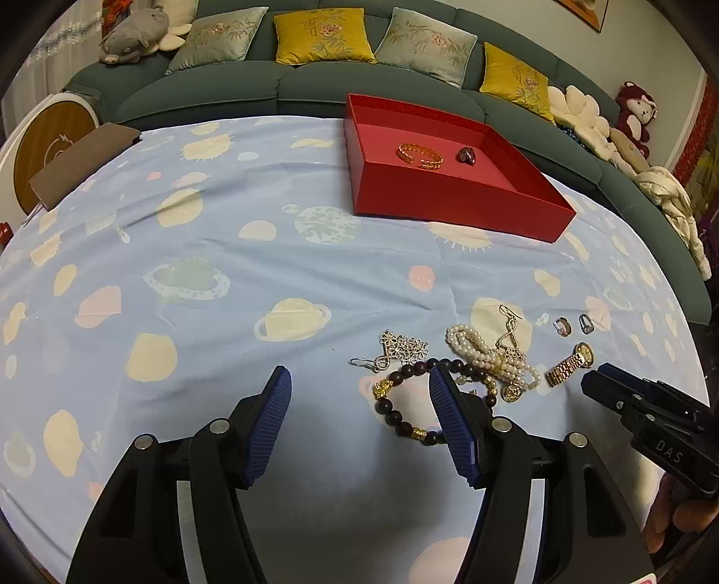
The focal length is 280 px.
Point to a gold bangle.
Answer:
[420, 155]

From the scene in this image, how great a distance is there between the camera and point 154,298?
149mm

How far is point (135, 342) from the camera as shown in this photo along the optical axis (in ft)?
0.417

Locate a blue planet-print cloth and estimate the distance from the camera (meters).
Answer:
[201, 269], 0.169 meters

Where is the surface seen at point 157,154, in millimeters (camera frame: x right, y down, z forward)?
(-270, -196, 257)

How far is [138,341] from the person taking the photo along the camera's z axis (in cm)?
12.6

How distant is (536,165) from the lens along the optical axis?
0.832m

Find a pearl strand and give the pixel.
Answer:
[481,350]

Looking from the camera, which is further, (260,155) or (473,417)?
(260,155)

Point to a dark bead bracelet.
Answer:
(396, 415)

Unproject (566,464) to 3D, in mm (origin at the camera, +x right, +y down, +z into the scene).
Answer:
(59, 46, 53)

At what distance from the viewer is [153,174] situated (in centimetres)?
23.1

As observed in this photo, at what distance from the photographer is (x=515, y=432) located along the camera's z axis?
0.069 metres

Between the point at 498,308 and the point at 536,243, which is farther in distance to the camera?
the point at 536,243

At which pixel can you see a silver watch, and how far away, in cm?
(468, 156), 33.2 cm

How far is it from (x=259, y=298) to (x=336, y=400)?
0.077 m

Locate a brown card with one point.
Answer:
(80, 166)

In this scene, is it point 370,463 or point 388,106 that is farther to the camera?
point 388,106

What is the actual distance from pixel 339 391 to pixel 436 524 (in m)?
0.089

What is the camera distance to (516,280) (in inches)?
8.36

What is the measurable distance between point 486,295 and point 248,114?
92.9 centimetres

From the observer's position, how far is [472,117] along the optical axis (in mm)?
749

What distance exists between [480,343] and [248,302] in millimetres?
148
